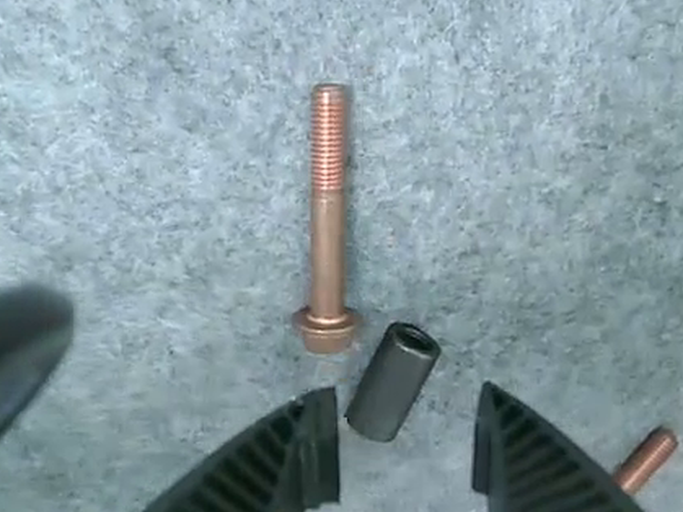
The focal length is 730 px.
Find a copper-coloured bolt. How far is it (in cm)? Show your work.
Pixel: (326, 323)
Edge pixels: (326, 83), (326, 353)
Size in pixels = 353 - 83 = 270 px
Actual size ≈ 7.6 cm
Distance = focal length · actual size / size in pixels = 730 · 7.6 / 270 = 20.5 cm
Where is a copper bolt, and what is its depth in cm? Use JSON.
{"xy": [659, 445], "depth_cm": 25.7}
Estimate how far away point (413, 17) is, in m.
0.19
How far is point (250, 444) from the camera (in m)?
0.11
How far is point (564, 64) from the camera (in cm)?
20.4
